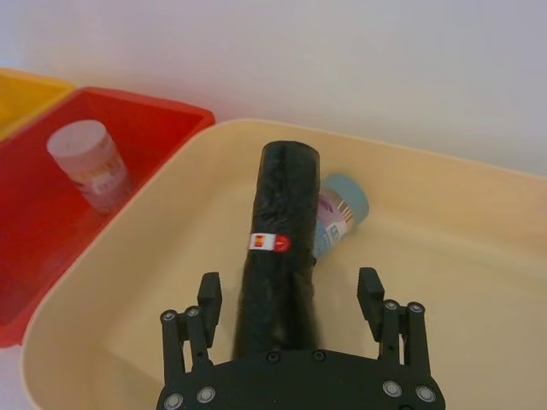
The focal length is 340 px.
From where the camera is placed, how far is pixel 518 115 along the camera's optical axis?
0.269 m

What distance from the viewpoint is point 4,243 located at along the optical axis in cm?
31.1

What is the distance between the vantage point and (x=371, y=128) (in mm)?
333

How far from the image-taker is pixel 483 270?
268 millimetres

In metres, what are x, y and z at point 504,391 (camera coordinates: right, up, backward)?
(0.149, -0.121, -0.216)

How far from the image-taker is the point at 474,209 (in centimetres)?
25.9

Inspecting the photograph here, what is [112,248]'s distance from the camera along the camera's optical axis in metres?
0.222

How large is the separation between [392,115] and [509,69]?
0.094m

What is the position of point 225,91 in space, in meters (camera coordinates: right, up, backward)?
(-0.055, 0.126, -0.372)

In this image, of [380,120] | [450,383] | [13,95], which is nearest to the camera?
[450,383]

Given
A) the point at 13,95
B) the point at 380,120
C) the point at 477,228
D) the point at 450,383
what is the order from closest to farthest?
the point at 450,383 < the point at 477,228 < the point at 380,120 < the point at 13,95

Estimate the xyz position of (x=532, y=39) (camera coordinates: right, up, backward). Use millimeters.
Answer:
(178, 114, -230)

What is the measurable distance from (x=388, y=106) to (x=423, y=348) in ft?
0.784

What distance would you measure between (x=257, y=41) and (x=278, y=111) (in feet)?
0.242

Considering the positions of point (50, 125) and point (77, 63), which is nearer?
point (50, 125)

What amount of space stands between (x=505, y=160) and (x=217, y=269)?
27.3 centimetres

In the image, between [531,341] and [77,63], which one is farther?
[77,63]

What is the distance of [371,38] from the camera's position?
0.274 metres

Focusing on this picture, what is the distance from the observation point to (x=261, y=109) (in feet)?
1.211

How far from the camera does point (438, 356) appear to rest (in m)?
0.234

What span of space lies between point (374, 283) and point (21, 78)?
0.465m

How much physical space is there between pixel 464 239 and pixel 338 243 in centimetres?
10.3

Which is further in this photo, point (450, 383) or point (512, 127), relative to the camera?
point (512, 127)
